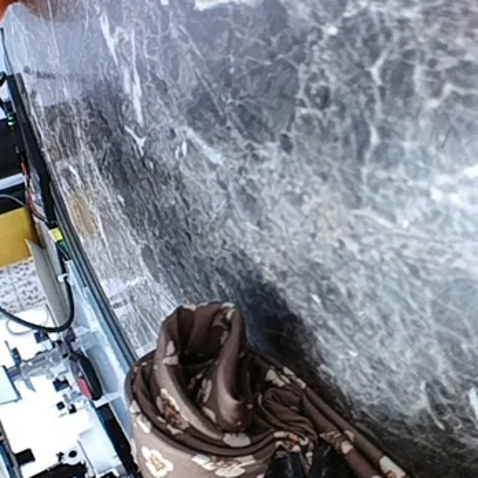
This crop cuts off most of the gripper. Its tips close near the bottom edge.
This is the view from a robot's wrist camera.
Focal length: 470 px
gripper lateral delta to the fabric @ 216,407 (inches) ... left 0.7
